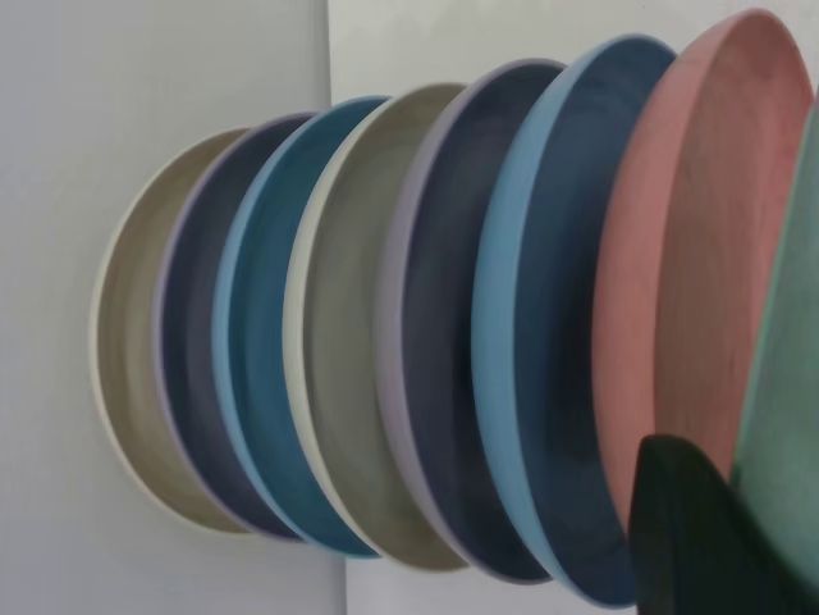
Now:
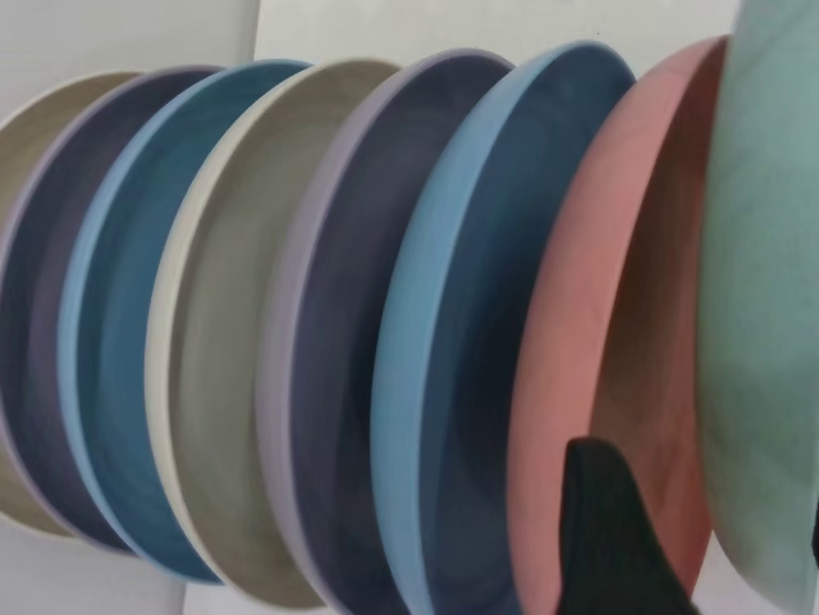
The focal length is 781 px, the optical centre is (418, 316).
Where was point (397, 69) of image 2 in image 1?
[461, 88]
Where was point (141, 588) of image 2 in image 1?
[309, 576]
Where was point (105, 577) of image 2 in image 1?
[277, 568]
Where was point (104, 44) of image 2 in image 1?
[205, 101]
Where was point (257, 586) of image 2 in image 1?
[409, 557]
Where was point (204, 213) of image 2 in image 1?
[317, 246]
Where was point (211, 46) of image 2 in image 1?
[296, 82]
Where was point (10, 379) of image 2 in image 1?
[181, 407]
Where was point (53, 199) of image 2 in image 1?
[191, 251]
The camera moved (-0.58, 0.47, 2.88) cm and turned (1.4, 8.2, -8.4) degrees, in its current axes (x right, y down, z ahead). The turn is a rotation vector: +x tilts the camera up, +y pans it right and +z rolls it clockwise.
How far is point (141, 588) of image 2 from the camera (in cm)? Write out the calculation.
Same point in image 1: (309, 576)
Lens distortion: small
With the camera's turn undone = (309, 576) rotated by (-1.4, -8.2, 8.4) degrees = (150, 579)
Disparity in x = 150 - 141 = 9 px, too small to triangulate
Depth ≈ 41.9 cm
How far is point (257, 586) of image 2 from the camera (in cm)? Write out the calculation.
Same point in image 1: (409, 557)
Lens distortion: small
With the camera's turn undone = (409, 557) rotated by (-1.4, -8.2, 8.4) degrees = (259, 570)
Disparity in y = 570 - 586 = -16 px
Pixels from centre = 570 - 316 = 254 px
Depth = (focal length × move down - pixels from centre × move ahead) / disparity = (781 × 0.47 - 254 × 2.88) / (-16) = (367.07 - 731.52) / (-16) = -364.45 / (-16) = 22.8 cm
